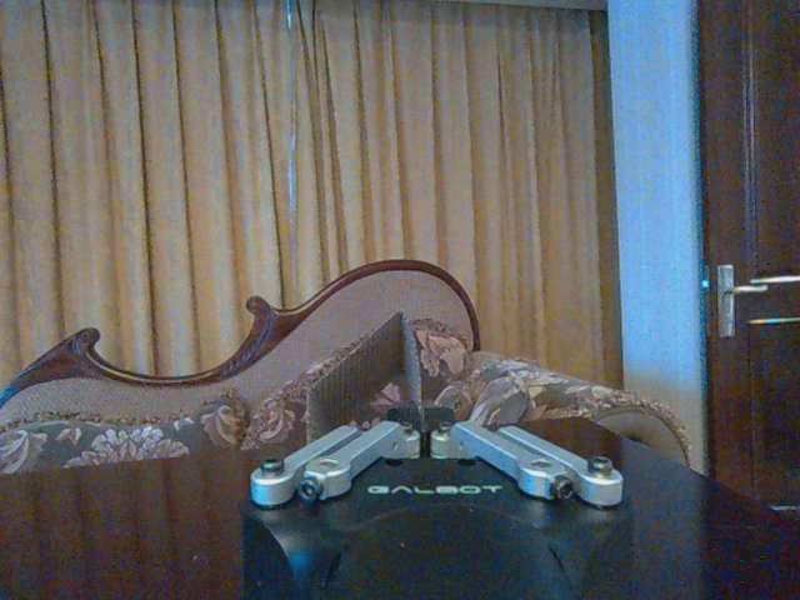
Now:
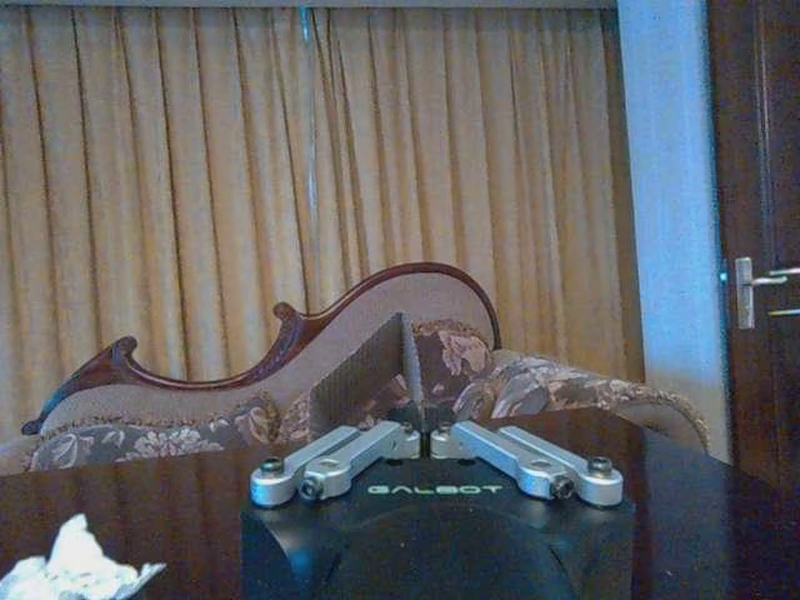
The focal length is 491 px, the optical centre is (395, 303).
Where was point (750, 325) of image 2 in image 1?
[730, 333]
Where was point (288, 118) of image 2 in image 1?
[268, 106]
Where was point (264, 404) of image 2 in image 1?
[232, 402]
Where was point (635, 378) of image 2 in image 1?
[614, 384]
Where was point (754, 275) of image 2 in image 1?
[735, 283]
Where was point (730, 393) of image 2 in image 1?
[708, 400]
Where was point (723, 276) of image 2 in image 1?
[704, 283]
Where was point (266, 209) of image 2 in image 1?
[243, 199]
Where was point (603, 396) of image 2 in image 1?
[584, 403]
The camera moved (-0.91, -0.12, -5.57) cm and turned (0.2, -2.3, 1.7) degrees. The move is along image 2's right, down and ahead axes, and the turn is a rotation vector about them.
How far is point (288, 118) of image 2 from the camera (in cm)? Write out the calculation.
Match in image 1: (268, 106)
Lens distortion: small
Corrected for the turn = (268, 106) rotated by (-0.2, 2.3, -1.7) degrees = (283, 113)
Shift in x = 283 - 288 = -5 px, too small to triangulate
Estimated depth ≈ 228.9 cm
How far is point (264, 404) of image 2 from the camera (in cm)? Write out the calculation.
Match in image 1: (232, 402)
Lens distortion: small
Corrected for the turn = (232, 402) rotated by (-0.2, 2.3, -1.7) degrees = (256, 407)
Shift in x = 256 - 264 = -8 px, too small to triangulate
Estimated depth ≈ 161.6 cm
